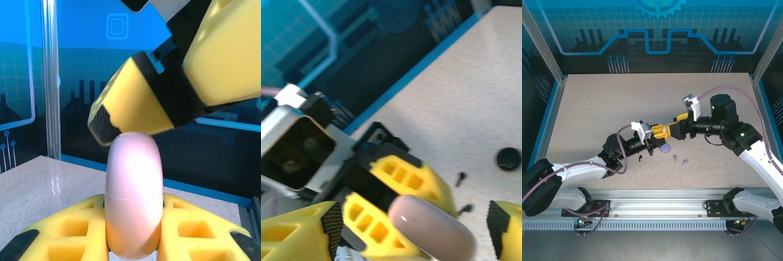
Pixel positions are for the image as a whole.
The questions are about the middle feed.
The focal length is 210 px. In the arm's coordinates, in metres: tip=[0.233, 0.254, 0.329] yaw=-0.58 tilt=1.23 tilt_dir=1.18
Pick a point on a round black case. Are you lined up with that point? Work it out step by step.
Round black case: pixel (508, 157)
Spot straight below the gripper: (427, 220)
Offset right in the image ≈ 0.047 m
Offset up in the image ≈ 0.191 m
Image right, in the arm's axes = (cos(yaw), sin(yaw)) = (cos(-0.58), sin(-0.58)) = (0.836, -0.548)
Image up, in the arm's axes = (-sin(yaw), cos(yaw)) = (0.548, 0.836)
Move = offset right × image right + offset up × image up = 0.047 × (0.836, -0.548) + 0.191 × (0.548, 0.836) = (0.144, 0.134) m
New position = tip + move = (0.233, 0.254) + (0.144, 0.134) = (0.377, 0.388) m
Distance to move = √(0.144² + 0.134²) = 0.197 m
Lined up (within 0.02 m)? 0.197 ≥ 0.02, so no
